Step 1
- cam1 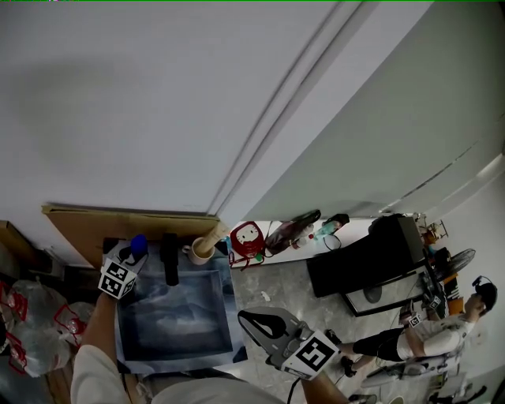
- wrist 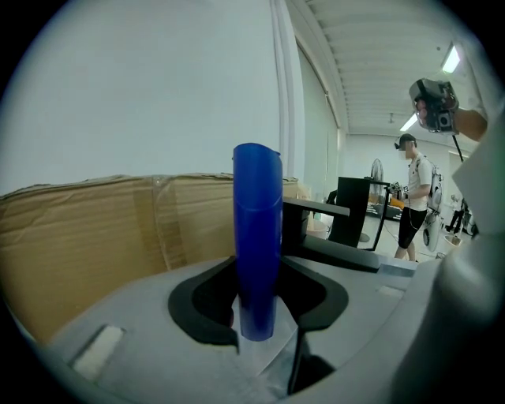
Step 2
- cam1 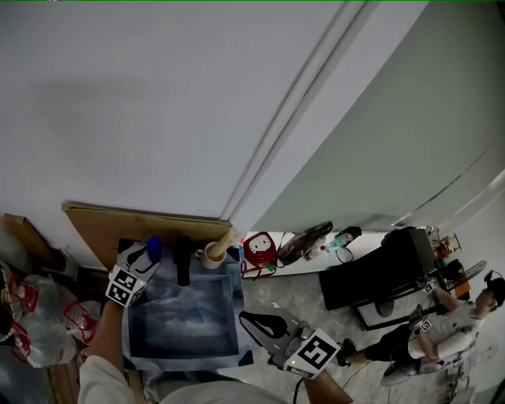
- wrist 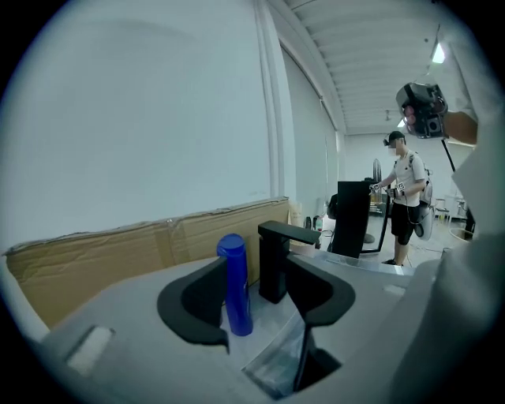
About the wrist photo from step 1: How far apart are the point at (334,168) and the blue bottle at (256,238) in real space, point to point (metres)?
3.290 meters.
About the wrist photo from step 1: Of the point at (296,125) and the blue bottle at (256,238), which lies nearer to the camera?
The blue bottle at (256,238).
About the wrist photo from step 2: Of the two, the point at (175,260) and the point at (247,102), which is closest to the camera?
The point at (175,260).
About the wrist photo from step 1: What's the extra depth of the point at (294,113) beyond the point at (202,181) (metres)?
0.163 meters.
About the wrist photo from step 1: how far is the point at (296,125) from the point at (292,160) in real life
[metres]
0.115 meters.
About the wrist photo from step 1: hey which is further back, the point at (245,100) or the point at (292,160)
The point at (292,160).
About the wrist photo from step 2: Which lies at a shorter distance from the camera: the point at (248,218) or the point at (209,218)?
The point at (209,218).
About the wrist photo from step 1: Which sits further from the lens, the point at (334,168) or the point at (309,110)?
The point at (334,168).
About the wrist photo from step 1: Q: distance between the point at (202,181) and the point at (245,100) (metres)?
0.208 meters.
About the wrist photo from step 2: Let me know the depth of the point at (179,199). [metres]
0.189 meters.
